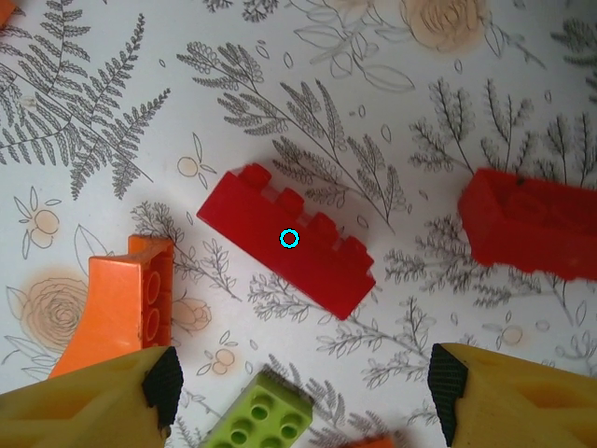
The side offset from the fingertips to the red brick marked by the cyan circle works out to 0.005m to the left.
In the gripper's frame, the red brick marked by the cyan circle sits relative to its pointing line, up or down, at 0.016m up.
